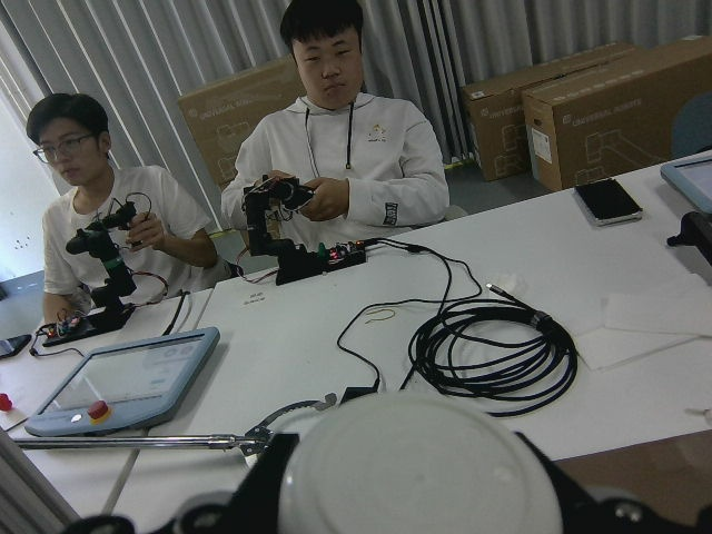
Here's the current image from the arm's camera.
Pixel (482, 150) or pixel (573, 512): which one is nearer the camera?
pixel (573, 512)
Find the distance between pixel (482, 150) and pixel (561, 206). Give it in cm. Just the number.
202.3
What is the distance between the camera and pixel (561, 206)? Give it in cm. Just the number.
102.7
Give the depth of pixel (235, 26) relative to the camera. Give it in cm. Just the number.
295.6
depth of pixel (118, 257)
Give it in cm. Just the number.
112.4
